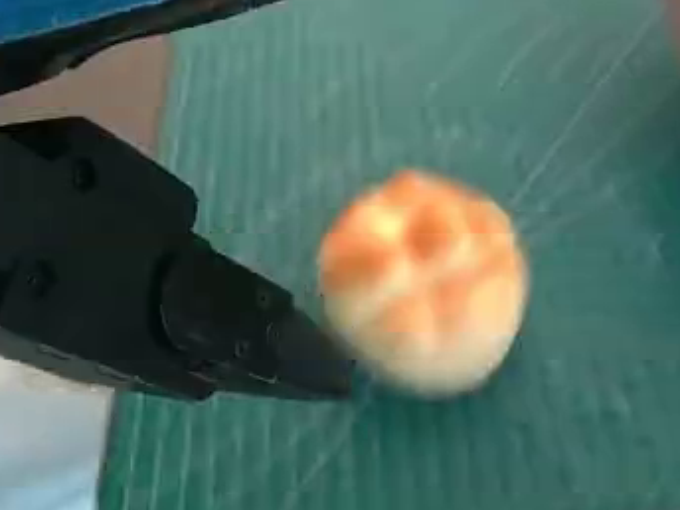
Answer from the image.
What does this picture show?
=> A close-up of a black robot gripper next to a small browned bread roll on a green mat-like surface.
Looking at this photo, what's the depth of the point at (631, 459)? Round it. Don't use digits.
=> ten inches
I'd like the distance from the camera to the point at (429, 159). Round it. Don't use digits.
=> fourteen inches
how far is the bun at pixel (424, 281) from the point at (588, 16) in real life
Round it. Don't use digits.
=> nine inches
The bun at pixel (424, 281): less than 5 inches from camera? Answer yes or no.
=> no
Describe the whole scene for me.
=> A round, golden-topped bread roll sits on a green surface, slightly blurred. A black gripper finger reaches in from the left with its tip close to the roll. There is a bit of blue at the top left corner and something whitish at the bottom left.
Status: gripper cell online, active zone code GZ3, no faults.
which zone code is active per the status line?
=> GZ3
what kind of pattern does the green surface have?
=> Fine parallel ridges, plus some pale scratch-like lines
